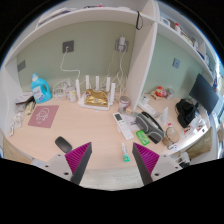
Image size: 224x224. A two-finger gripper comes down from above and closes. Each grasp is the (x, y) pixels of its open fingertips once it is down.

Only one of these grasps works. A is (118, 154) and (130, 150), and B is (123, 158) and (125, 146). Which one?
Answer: A

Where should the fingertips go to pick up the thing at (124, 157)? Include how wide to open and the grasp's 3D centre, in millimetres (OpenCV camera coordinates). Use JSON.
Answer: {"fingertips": [[120, 153], [128, 152]], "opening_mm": 43, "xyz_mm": [63, 204, 401]}

